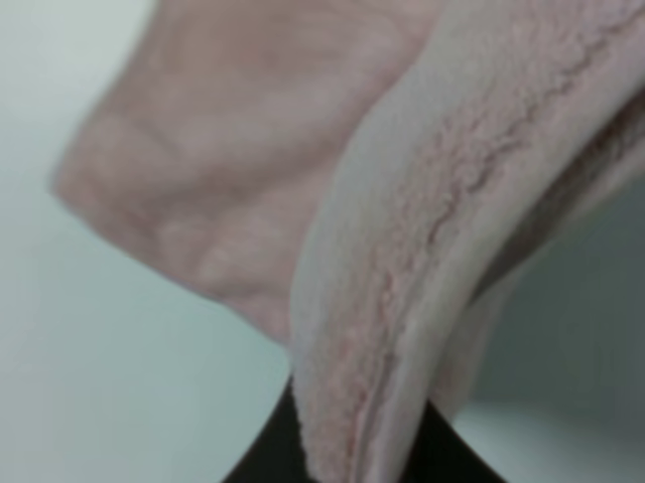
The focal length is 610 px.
Question: Between point 92,396 and point 255,423, what's the distance? Use centimeters. Tell me briefly.
Answer: The distance is about 8.6 cm.

Question: What's the camera's distance to point 255,423? Use centimeters. Tell me briefly.
Answer: 30.4 cm or so.

Question: Could you estimate how far point 114,396 is from the camera? Use centimeters. Tell me briefly.
Answer: I'd say 31.4 cm.

Question: distance camera point 141,275
Use centimeters. Tell me briefly.
Answer: Approximately 30.0 cm.

